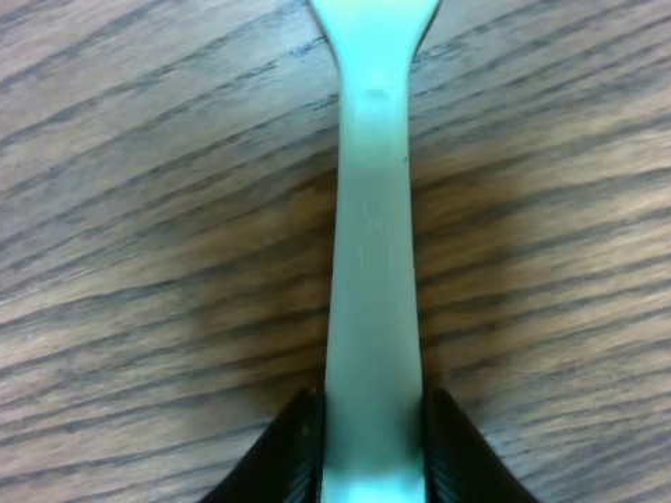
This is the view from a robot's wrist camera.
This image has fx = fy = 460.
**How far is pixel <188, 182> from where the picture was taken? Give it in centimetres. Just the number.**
9.0

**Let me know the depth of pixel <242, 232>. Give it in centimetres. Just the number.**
9.1

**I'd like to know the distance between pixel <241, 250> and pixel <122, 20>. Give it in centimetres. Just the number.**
4.7

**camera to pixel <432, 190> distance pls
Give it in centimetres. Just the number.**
8.7

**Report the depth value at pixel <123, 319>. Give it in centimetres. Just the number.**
9.7

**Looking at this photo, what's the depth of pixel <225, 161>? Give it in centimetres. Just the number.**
8.9

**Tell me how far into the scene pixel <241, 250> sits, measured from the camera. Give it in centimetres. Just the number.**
9.2

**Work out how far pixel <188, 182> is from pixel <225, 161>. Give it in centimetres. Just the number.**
0.9

